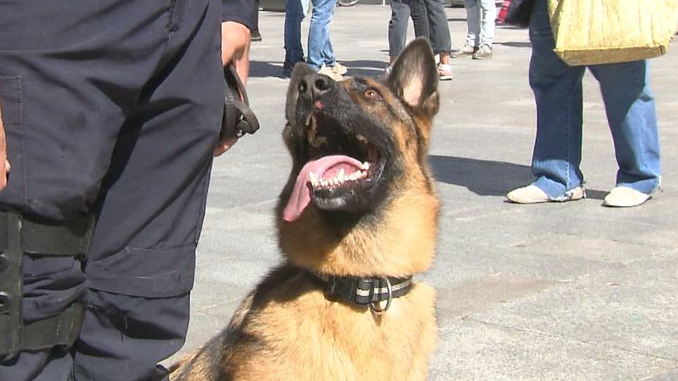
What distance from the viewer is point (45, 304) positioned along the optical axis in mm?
2133

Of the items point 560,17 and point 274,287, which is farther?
point 560,17

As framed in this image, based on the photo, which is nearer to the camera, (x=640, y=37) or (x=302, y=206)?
(x=302, y=206)

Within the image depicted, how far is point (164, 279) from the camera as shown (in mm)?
2365

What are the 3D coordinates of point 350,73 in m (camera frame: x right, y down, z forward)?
(0.14, -1.35, 12.97)

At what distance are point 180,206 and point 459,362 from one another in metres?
2.09

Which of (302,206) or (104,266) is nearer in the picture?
(104,266)

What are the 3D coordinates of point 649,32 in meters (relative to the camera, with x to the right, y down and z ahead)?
(1.67, -0.85, 6.02)

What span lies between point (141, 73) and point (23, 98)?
0.25 meters

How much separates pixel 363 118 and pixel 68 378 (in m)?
1.46

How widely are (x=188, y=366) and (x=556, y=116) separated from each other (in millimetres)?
3912

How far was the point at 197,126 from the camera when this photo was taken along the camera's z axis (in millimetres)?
2412

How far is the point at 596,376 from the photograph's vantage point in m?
4.06

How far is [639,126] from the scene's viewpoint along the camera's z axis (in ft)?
21.7

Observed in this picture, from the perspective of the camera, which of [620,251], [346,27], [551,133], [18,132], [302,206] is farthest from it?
[346,27]

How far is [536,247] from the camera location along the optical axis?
5.84 m

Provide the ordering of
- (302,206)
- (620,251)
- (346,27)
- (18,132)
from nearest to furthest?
(18,132)
(302,206)
(620,251)
(346,27)

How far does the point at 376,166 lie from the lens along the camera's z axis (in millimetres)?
3518

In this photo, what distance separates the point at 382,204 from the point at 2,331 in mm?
1638

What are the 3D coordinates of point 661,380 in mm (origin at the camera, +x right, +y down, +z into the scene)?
(1154, 679, 4004)

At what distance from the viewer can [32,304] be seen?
212 centimetres

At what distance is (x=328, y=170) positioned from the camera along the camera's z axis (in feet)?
11.2

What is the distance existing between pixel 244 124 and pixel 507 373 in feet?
5.83
